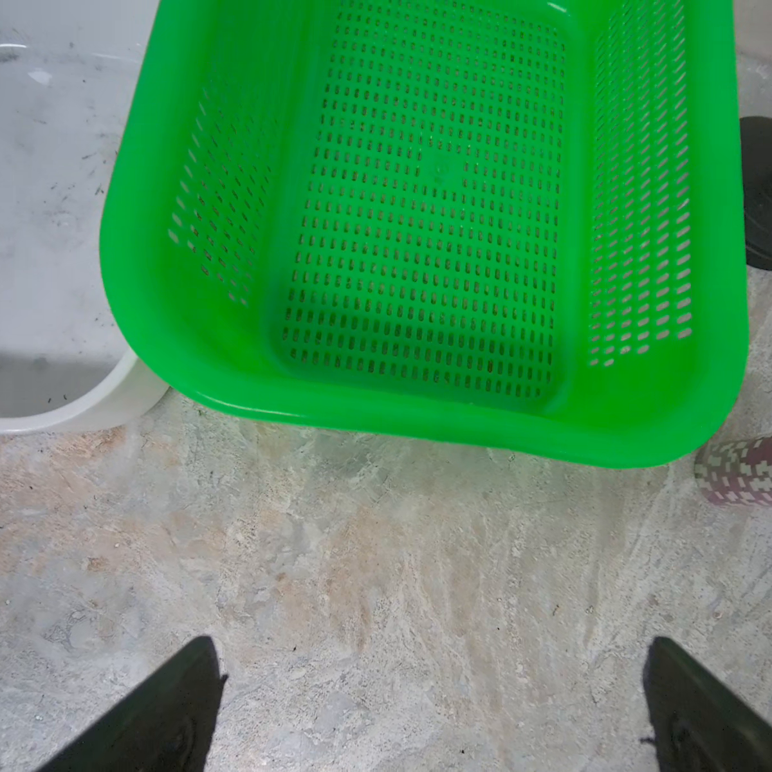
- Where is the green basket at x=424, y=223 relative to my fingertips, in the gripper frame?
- 0.3 centimetres left, 6.2 centimetres up, 24.1 centimetres forward
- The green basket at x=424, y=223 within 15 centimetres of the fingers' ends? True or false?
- false
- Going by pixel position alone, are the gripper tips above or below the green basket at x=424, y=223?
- below
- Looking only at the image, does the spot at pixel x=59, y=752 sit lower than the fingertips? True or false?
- true
